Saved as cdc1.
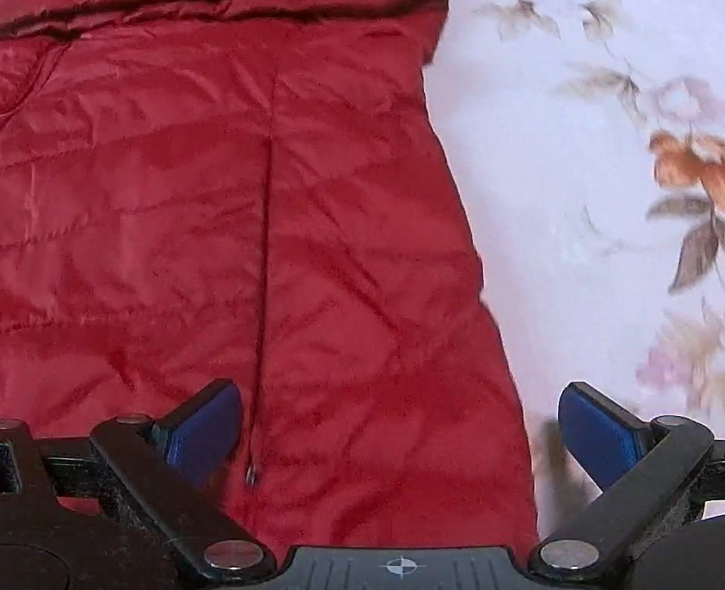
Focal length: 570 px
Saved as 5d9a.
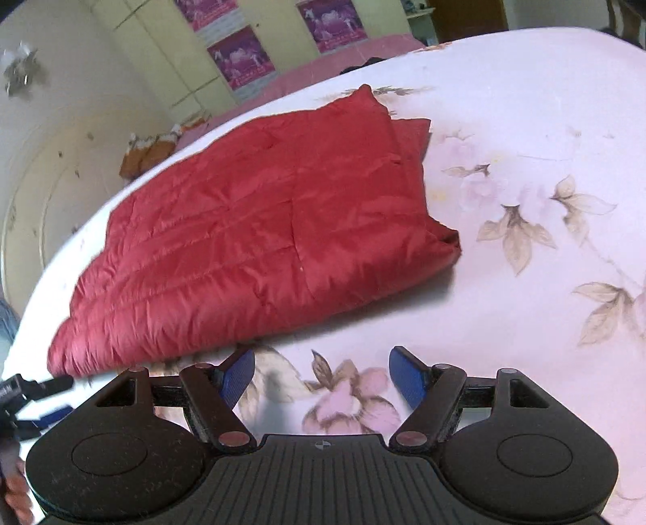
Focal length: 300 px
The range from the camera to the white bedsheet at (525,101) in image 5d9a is 0.243 m.
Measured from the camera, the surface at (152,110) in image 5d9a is 1.795 m away.
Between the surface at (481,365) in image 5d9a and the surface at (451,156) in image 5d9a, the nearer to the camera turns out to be the surface at (481,365) in image 5d9a.
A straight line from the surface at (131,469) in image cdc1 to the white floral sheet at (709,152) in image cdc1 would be 0.258 m long.
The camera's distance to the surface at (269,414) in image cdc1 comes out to 0.156 m.
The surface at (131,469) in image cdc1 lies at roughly 0.079 m from the camera.
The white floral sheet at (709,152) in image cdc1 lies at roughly 0.222 m from the camera.
